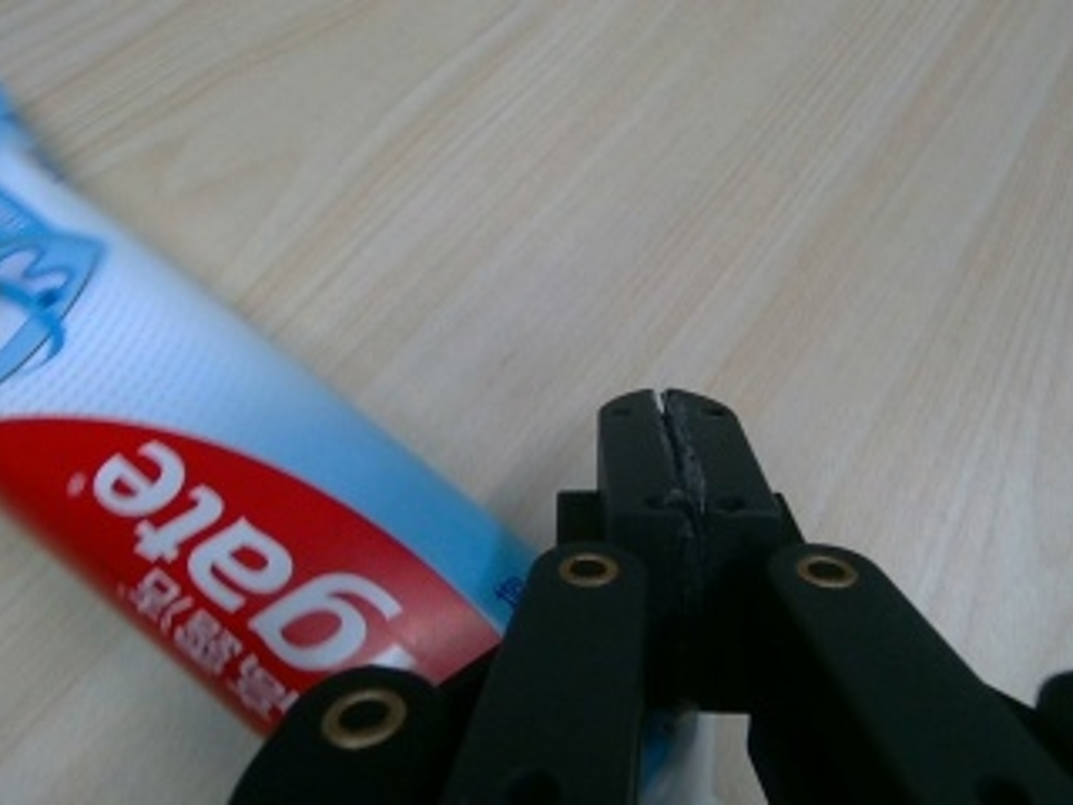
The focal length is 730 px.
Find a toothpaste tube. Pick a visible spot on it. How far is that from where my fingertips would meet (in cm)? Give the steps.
Where the fingertips would meet: pixel (659, 451), depth ~ 11.4 cm
Toothpaste tube: pixel (263, 528), depth ~ 10.5 cm
Forward = object depth - fingertip depth = 10.5 - 11.4 = -0.9 cm
Right of the fingertips ~ -5.8 cm
Down from the fingertips ~ 1.1 cm
Total distance = sqrt(forward**2 + right**2 + down**2) = sqrt((-0.9)**2 + (-5.8)**2 + 1.1**2) = 6.0 cm
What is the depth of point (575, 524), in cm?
8.7
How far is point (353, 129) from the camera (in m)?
0.161
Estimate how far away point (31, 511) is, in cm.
10.8
